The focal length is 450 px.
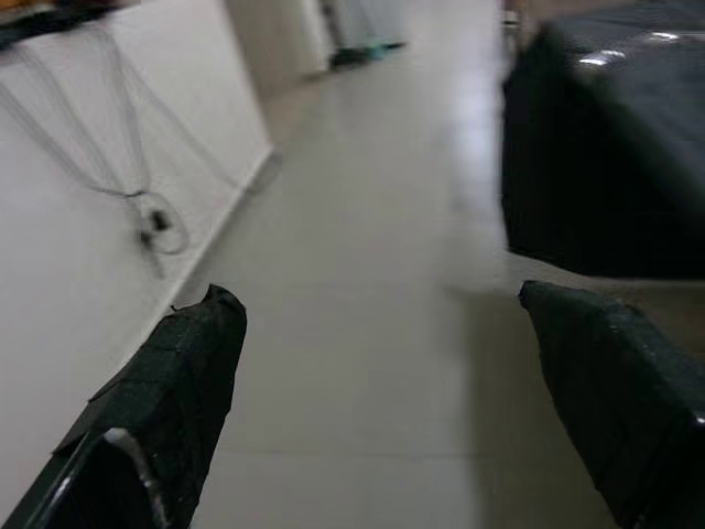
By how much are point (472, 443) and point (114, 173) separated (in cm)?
96.8

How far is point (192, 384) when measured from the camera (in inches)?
2.87

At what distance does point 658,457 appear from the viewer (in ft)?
0.210

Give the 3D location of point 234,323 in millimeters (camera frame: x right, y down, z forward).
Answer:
(-26, 13, 95)

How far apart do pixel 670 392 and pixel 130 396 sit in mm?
75

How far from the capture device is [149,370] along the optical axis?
2.70 inches

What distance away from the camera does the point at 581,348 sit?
0.082 metres

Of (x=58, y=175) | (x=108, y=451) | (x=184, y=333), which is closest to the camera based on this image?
(x=108, y=451)

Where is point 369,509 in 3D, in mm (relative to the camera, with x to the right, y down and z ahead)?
(20, 460, 835)

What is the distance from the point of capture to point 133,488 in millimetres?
62

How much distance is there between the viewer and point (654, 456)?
0.064 metres

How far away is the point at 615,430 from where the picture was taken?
72mm

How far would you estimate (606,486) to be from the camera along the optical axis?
2.97 inches

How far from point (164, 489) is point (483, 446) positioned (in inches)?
36.17

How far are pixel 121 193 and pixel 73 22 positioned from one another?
356 millimetres

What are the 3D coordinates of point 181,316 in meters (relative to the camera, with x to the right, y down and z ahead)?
(-0.033, 0.010, 0.083)

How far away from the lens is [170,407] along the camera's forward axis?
0.218ft

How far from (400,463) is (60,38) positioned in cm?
108.2

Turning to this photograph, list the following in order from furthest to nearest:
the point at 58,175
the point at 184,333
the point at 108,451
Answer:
1. the point at 58,175
2. the point at 184,333
3. the point at 108,451

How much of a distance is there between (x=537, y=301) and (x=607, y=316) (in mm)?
23

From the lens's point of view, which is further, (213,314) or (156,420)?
(213,314)

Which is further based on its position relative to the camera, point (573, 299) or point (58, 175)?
point (58, 175)

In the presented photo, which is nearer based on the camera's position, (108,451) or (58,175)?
(108,451)
